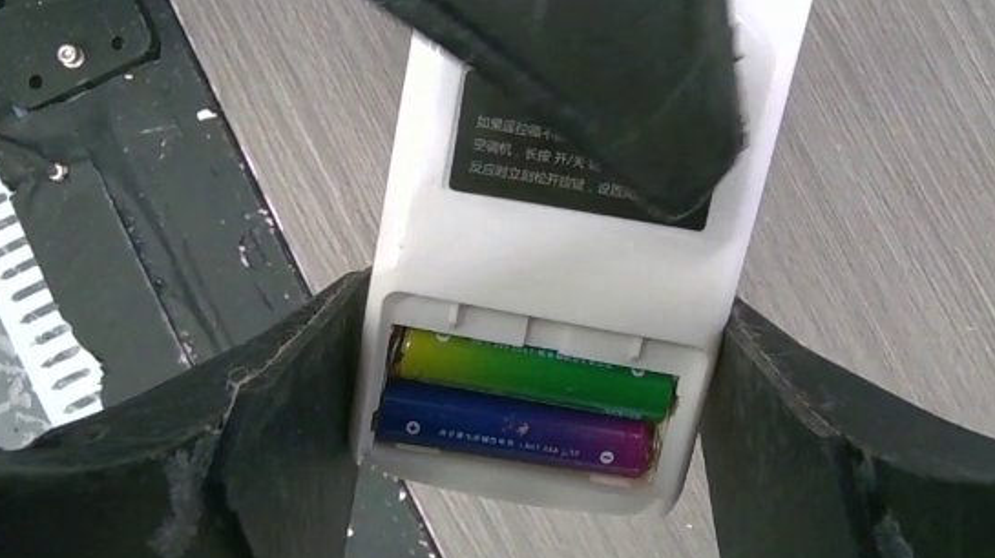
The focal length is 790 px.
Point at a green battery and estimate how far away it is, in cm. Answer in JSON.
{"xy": [526, 374], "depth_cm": 11.5}
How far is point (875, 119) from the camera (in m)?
0.38
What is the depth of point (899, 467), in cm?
6.2
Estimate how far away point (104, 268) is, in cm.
35.4
